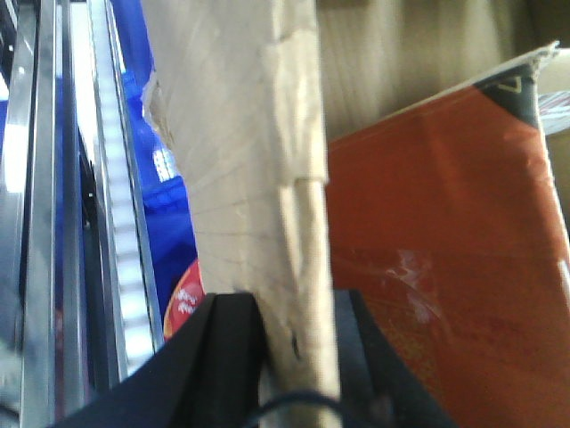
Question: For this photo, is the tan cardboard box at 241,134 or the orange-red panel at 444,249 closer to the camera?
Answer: the tan cardboard box

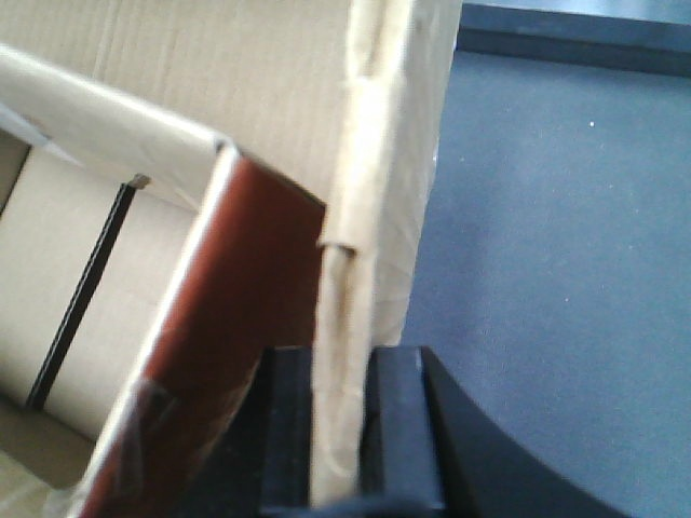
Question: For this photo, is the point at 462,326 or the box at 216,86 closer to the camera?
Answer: the box at 216,86

